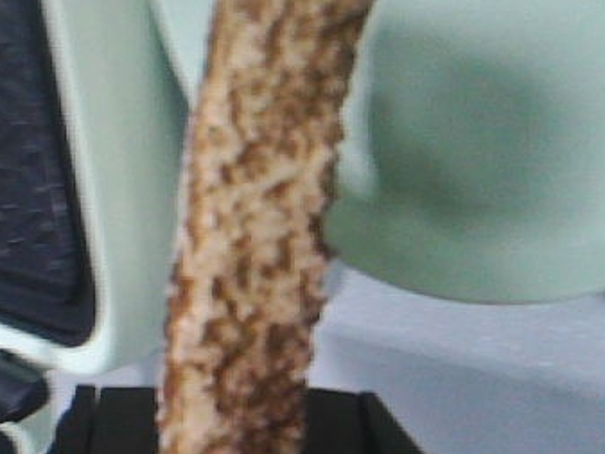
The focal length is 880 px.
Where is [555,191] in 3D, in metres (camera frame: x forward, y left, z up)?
(0.199, -0.055, 0.008)

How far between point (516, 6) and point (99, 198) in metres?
0.116

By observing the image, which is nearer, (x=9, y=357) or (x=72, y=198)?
(x=72, y=198)

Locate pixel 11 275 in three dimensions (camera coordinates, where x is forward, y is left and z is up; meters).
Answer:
(0.288, 0.097, -0.016)

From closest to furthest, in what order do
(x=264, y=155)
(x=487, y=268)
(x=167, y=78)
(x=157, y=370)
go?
(x=264, y=155) < (x=487, y=268) < (x=167, y=78) < (x=157, y=370)

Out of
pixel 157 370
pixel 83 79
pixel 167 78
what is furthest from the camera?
pixel 157 370

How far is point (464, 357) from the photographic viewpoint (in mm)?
234

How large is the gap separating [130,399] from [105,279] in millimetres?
142

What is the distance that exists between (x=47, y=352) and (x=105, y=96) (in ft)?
0.284

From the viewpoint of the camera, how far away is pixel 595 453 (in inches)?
8.39

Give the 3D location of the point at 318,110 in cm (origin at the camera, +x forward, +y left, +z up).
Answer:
(8.4, -0.1, 1.1)

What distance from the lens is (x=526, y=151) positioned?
0.661ft

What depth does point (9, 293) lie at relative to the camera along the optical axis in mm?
290

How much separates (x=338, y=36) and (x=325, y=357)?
0.645ft

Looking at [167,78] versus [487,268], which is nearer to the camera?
[487,268]

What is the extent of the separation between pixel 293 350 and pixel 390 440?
20 mm

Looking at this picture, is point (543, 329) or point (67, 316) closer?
point (543, 329)

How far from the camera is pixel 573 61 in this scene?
190 mm

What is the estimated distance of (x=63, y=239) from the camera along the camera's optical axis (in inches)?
9.86

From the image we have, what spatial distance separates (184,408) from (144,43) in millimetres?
178

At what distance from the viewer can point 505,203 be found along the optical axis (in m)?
0.208

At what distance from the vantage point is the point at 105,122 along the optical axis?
0.779 ft

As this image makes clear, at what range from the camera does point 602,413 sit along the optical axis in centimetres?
20.9
